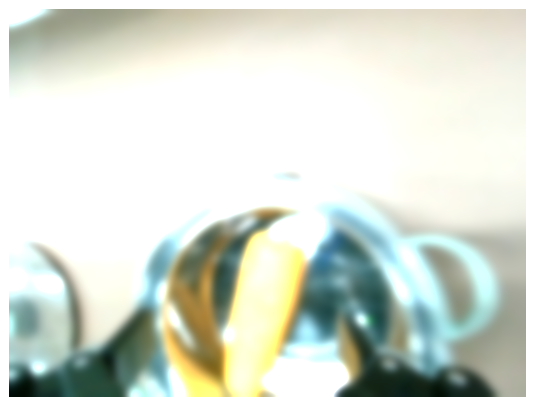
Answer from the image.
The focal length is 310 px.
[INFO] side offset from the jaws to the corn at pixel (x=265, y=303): 0.8 centimetres right
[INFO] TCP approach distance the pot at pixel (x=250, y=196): 9.5 centimetres
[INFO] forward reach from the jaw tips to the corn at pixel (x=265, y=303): 10.3 centimetres
